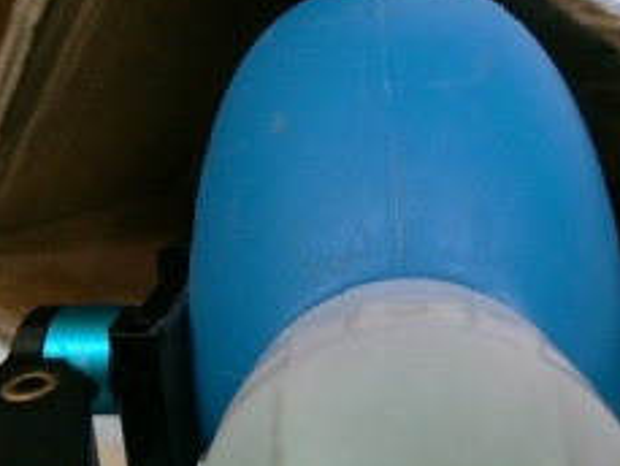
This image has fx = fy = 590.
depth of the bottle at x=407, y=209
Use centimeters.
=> Approximately 7.3 centimeters.
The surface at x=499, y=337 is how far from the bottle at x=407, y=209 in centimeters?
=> Approximately 2.1 centimeters.
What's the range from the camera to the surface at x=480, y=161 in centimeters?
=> Approximately 7.5 centimeters.
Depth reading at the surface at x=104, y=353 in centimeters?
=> Approximately 8.2 centimeters.
